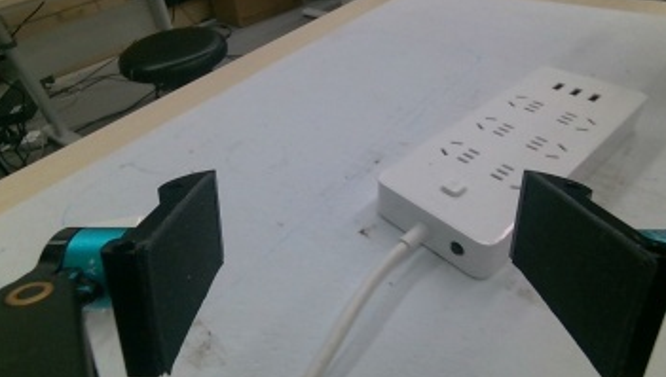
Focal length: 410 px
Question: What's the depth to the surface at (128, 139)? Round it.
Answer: ~0.41 metres

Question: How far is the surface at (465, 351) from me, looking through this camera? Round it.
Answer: ~0.21 metres

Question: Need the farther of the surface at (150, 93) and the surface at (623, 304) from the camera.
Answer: the surface at (150, 93)

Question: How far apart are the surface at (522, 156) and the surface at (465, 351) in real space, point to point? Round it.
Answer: ~0.14 metres

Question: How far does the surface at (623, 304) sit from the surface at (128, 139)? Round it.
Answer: ~0.44 metres

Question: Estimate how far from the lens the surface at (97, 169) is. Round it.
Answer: ~0.35 metres

